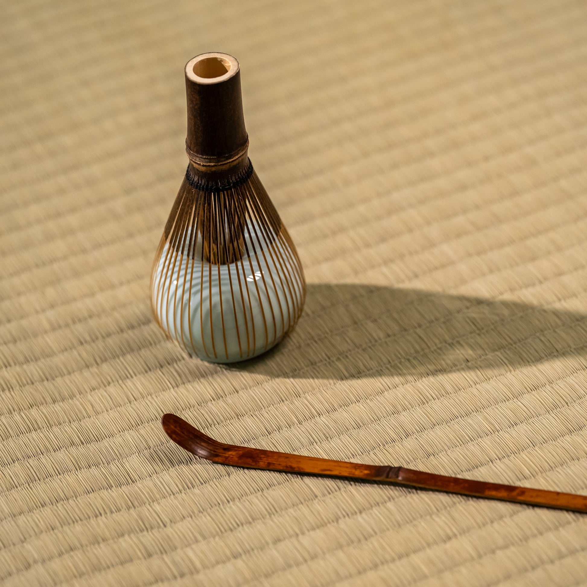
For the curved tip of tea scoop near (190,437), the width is 0.9 centimetres.
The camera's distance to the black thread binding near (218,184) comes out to 44.9 centimetres.
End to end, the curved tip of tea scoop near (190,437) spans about 2.7 centimetres.
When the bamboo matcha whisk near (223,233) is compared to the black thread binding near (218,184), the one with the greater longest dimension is the bamboo matcha whisk.
